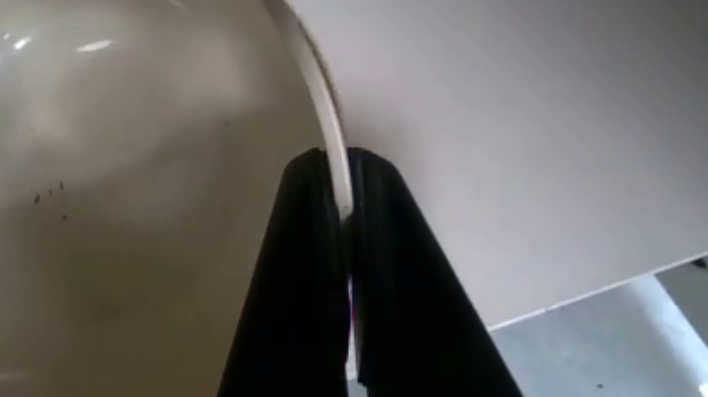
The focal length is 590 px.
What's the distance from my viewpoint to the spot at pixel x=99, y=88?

About 168 mm.

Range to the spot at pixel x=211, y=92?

About 164 mm.

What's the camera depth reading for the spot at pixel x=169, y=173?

About 173 mm.

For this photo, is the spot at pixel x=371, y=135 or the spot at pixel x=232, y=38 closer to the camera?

The spot at pixel x=232, y=38.

